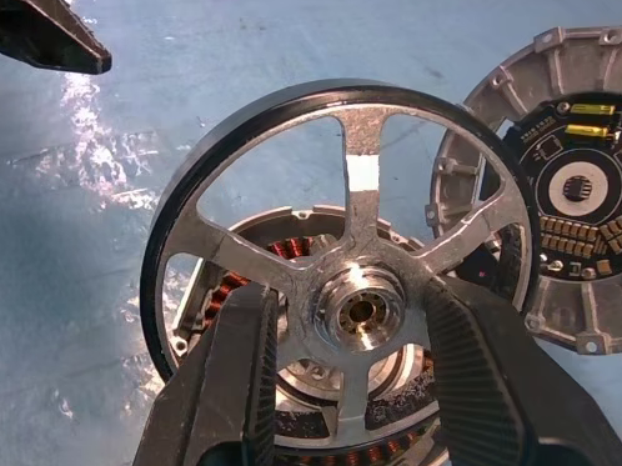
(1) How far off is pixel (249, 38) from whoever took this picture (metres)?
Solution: That's 0.281 metres.
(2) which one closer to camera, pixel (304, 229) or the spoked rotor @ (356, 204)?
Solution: The closer one is the spoked rotor @ (356, 204).
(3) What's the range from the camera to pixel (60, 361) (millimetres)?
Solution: Its depth is about 159 millimetres.
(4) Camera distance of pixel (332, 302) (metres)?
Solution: Around 0.094 metres.
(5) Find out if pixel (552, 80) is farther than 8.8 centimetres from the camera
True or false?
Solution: true
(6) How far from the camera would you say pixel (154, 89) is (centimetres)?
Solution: About 24.3 centimetres from the camera.
